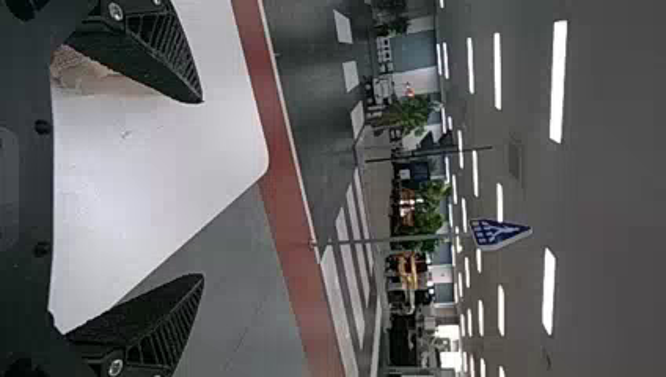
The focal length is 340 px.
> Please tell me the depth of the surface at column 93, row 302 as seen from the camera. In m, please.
About 0.298 m
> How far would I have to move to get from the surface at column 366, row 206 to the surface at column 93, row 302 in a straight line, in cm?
About 692.4 cm
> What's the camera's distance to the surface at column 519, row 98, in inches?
About 197.3 in
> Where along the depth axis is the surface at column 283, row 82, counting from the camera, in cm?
About 333.3 cm
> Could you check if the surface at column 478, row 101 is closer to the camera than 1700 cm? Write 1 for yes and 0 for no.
1
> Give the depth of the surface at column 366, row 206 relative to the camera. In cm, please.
About 716.7 cm
